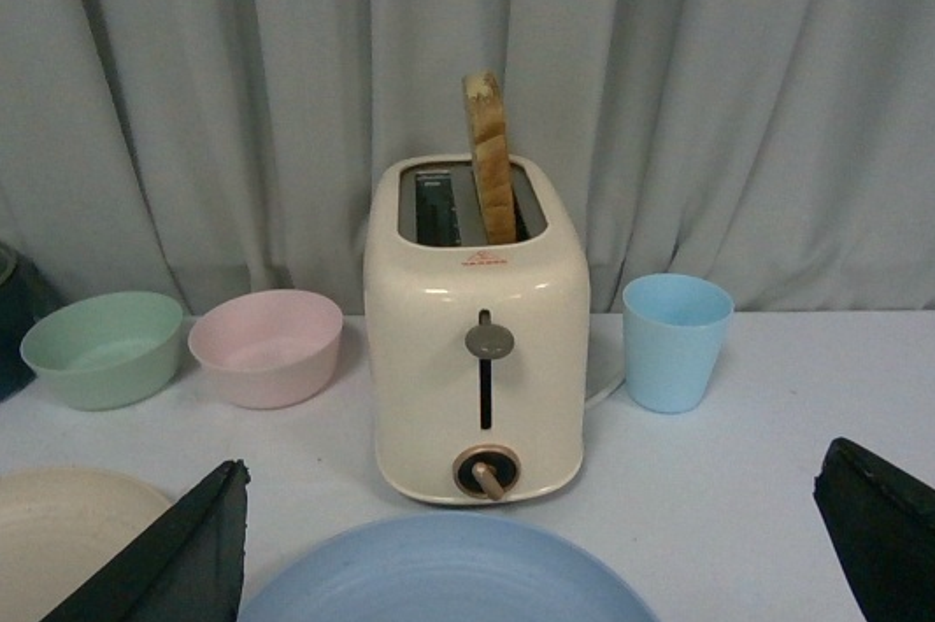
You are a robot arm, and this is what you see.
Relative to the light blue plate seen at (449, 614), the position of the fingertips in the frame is higher.
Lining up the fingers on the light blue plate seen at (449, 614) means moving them 0.8cm left and 25.0cm down.
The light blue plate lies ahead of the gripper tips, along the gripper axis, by 15.8cm.
